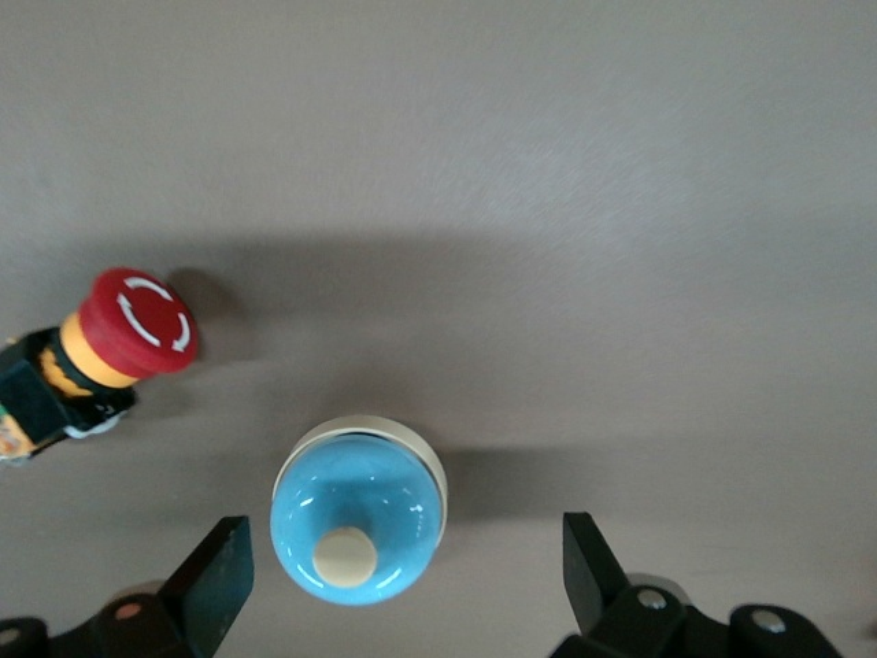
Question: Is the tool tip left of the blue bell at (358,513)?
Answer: no

